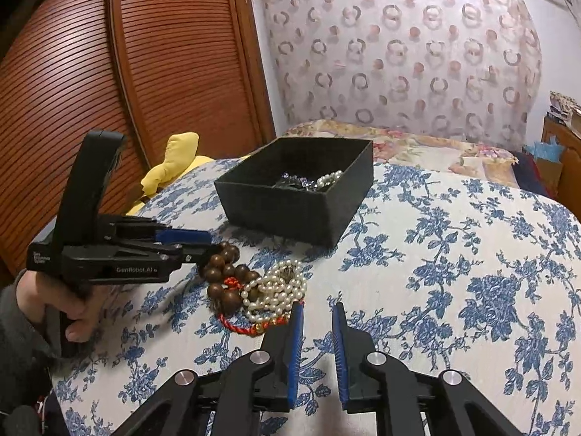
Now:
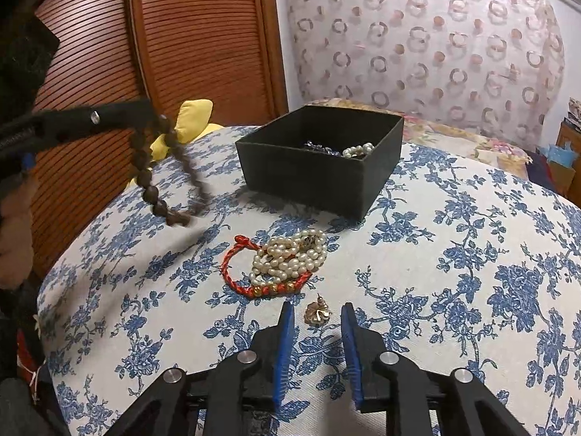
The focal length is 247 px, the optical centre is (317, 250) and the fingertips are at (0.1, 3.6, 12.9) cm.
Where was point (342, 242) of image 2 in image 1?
[316, 271]
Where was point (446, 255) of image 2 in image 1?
[416, 274]
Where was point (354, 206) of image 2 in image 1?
[325, 235]
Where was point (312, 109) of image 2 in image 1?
[286, 141]
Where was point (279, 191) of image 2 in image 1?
[258, 225]
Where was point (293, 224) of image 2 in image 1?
[270, 257]
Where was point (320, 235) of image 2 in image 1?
[296, 264]
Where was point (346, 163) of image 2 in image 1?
[312, 197]
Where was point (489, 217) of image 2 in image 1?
[463, 229]
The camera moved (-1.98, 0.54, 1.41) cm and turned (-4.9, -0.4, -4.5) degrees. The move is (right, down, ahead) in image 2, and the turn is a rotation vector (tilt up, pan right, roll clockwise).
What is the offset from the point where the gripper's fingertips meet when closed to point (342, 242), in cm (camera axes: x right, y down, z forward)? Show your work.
Same point in image 1: (316, 271)
Lens distortion: small
Without the rotation = (316, 271) rotated by (4.9, 0.4, 4.5) degrees = (317, 250)
Parallax in x = 317 − 342 = -25 px
Pixels from centre = 317 − 317 = 0 px
Depth = (focal length × move right − pixels from centre × move ahead) / parallax = (247 × (-1.98) − 0 × 1.41) / (-25) = (-489.06 − 0) / (-25) = -489.06 / (-25) = 19.6 cm
Right of the camera = (x − centre x) × depth / focal length = (342 − 317) × 19.6 / 247 = 2.0 cm
Down from the camera = (y − centre y) × depth / focal length = (242 − 250) × 19.6 / 247 = -0.6 cm
From the fingertips = (right, down, depth) − fingertips = (2.0, -0.6, 19.6) − (0.1, 3.6, 12.9) = (1.9, -4.2, 6.7) cm
Is that point where the fingertips would close? no
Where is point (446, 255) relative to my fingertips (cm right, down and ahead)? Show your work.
Same point in image 1: (416, 274)
Lens distortion: too large to triangulate
Estimated depth ≈ 16.9 cm
Right of the camera ≈ 9.8 cm
Down from the camera ≈ 0.4 cm
From the fingertips = (right, down, depth) − fingertips = (9.8, 0.4, 16.9) − (0.1, 3.6, 12.9) = (9.7, -3.2, 4.0) cm
Is that point where the fingertips would close? no
